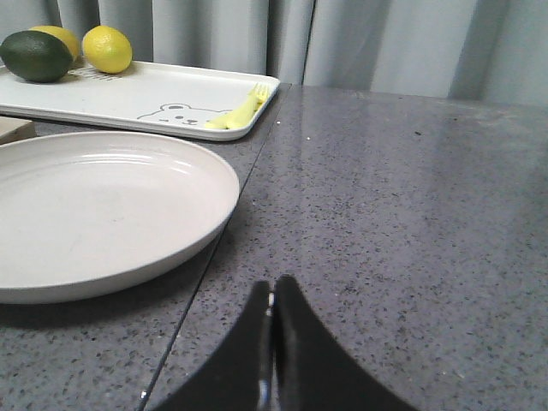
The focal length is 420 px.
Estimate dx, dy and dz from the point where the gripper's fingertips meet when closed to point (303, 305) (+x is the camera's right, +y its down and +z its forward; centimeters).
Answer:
(0.4, -0.7, -2.1)

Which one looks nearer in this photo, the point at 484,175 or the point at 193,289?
the point at 193,289

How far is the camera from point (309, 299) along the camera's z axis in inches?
8.95

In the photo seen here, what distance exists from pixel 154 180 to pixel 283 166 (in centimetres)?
11.6

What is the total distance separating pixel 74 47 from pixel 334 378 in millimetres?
681

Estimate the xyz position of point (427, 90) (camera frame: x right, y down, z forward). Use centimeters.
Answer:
(24.5, -16.5, 66.4)

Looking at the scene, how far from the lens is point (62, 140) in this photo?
13.41 inches

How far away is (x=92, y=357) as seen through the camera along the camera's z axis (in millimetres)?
186

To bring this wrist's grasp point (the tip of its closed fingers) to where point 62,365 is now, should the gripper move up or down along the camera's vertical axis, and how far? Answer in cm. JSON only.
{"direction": "down", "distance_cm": 4.0}

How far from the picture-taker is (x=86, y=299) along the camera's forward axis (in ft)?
0.710

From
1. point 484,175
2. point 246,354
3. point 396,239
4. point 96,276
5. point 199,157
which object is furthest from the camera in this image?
point 484,175

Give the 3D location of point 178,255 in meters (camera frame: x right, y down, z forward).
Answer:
(-0.047, 0.030, 0.212)

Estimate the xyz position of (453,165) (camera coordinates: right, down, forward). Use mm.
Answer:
(176, -29, 410)

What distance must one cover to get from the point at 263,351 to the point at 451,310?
181 millimetres

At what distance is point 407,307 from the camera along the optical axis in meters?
0.226

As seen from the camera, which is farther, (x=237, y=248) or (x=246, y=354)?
(x=237, y=248)

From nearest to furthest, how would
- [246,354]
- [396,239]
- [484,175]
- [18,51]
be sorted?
[246,354] → [396,239] → [484,175] → [18,51]

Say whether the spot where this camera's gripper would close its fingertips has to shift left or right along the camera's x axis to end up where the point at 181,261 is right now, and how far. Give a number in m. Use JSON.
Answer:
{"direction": "left", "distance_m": 0.050}

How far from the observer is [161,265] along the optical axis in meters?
0.206

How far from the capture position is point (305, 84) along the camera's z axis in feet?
2.236

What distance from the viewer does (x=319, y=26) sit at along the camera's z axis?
637mm

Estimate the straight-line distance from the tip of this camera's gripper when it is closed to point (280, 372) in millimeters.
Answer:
30

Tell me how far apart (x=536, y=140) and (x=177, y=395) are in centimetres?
54.5

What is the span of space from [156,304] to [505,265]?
21.2cm

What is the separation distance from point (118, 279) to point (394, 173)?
26.9 cm

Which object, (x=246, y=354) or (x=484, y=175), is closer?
(x=246, y=354)

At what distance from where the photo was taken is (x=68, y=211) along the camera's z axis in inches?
11.30
